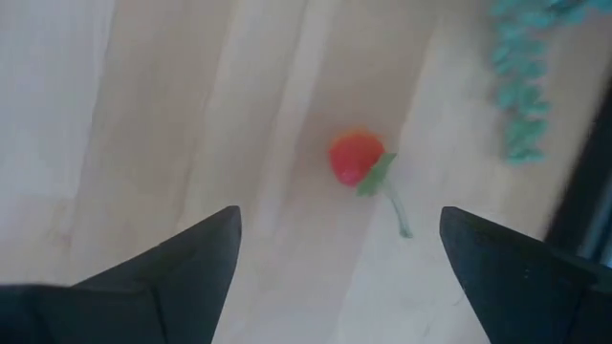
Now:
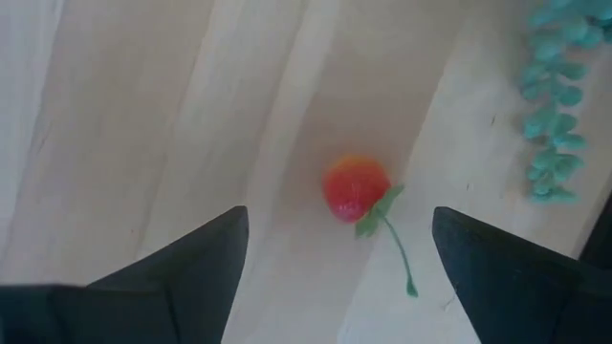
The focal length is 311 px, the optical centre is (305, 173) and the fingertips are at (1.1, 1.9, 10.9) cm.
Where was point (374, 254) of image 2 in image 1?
[375, 214]
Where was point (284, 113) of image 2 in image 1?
[292, 100]
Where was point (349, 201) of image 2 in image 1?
[350, 167]
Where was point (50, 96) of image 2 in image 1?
[104, 97]
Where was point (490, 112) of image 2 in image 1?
[466, 87]
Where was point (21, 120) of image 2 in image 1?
[82, 119]
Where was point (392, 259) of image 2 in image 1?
[390, 216]
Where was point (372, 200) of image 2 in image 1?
[370, 165]
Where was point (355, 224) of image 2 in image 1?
[356, 186]
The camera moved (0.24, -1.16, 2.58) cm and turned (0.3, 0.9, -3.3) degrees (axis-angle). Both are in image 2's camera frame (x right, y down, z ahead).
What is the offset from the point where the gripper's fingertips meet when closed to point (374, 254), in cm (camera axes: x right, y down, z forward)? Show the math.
In image 1: (375, 214)
Lens distortion: small
With the camera's turn undone = (375, 214) rotated by (-0.3, -0.9, 3.3) degrees = (367, 219)
Parallax in y = 219 - 254 = -35 px
Pixels from centre = 219 - 173 = 46 px
Depth = (focal length × move down - pixels from centre × move ahead) / parallax = (311 × (-1.16) - 46 × 2.58) / (-35) = (-360.76 - 118.68) / (-35) = -479.44 / (-35) = 13.7 cm
Right of the camera = (x - centre x) × depth / focal length = (374 - 305) × 13.7 / 311 = 3.0 cm
Down from the camera = (y - centre y) × depth / focal length = (254 - 173) × 13.7 / 311 = 3.6 cm
Offset = (right, down, depth) - fingertips = (3.0, 3.6, 13.7) - (1.1, 1.9, 10.9) = (1.9, 1.7, 2.8) cm
Between the fingers? no
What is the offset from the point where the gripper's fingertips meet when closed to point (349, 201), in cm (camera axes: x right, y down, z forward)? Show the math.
In image 1: (350, 167)
Lens distortion: small
With the camera's turn undone = (350, 167) rotated by (-0.3, -0.9, 3.3) degrees = (345, 171)
Parallax in y = 171 - 201 = -30 px
Pixels from centre = 171 - 173 = -2 px
Depth = (focal length × move down - pixels from centre × move ahead) / parallax = (311 × (-1.16) - (-2) × 2.58) / (-30) = (-360.76 - (-5.16)) / (-30) = -355.6 / (-30) = 11.9 cm
Right of the camera = (x - centre x) × depth / focal length = (349 - 305) × 11.9 / 311 = 1.7 cm
Down from the camera = (y - centre y) × depth / focal length = (201 - 173) × 11.9 / 311 = 1.1 cm
Offset = (right, down, depth) - fingertips = (1.7, 1.1, 11.9) - (1.1, 1.9, 10.9) = (0.6, -0.8, 1.0) cm
Between the fingers? maybe
